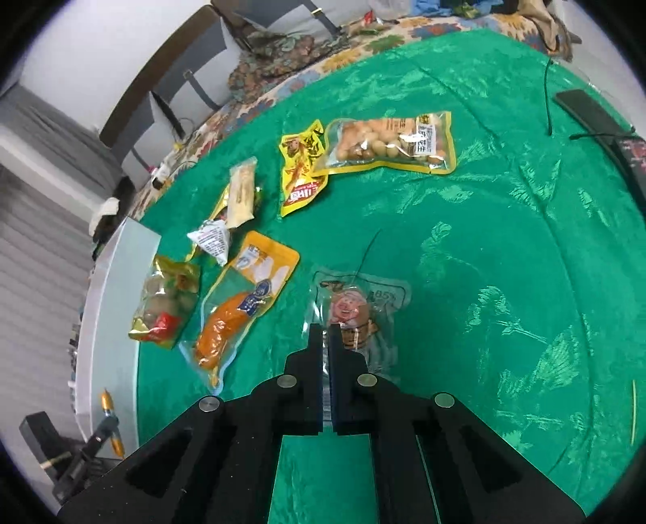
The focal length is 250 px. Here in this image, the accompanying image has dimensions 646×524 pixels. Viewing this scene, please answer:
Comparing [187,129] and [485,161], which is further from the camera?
[187,129]

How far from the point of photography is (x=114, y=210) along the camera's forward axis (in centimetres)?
124.8

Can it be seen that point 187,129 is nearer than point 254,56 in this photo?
No

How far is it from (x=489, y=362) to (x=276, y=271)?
201mm

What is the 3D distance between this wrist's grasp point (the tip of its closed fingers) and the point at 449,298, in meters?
0.093

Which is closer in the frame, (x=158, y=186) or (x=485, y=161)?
(x=485, y=161)

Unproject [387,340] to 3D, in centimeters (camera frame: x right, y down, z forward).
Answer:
(4.8, 5.3, 16.8)

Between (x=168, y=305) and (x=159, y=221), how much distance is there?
1.342 feet

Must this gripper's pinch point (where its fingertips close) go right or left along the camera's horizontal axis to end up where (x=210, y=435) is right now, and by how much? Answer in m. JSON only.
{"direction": "left", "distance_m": 0.031}

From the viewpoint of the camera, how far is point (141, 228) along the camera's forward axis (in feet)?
1.421

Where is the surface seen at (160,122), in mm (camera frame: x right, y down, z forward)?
(-936, -848, 1057)

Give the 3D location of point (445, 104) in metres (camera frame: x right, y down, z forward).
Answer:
(0.146, -0.189, 0.216)

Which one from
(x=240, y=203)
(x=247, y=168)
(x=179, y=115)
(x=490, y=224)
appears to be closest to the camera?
(x=490, y=224)

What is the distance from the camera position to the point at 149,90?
944 millimetres

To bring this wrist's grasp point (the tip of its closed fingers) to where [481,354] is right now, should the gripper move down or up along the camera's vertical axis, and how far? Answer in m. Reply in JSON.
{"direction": "down", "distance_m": 0.020}

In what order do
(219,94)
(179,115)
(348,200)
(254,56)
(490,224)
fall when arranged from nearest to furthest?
(490,224)
(348,200)
(254,56)
(219,94)
(179,115)

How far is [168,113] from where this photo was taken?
105.6 centimetres

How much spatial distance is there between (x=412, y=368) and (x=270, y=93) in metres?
0.902

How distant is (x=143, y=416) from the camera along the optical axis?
0.987 ft

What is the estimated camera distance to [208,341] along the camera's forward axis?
0.793 feet

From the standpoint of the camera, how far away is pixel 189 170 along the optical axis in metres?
0.575

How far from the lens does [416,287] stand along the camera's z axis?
6.75 inches

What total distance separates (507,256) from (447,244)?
0.049 metres

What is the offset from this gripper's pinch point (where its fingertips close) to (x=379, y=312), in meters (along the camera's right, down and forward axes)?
(0.043, -0.002, 0.050)

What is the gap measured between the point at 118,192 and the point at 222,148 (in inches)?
61.65

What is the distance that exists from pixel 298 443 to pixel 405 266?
6.58 inches

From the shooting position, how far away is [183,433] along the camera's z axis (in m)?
0.051
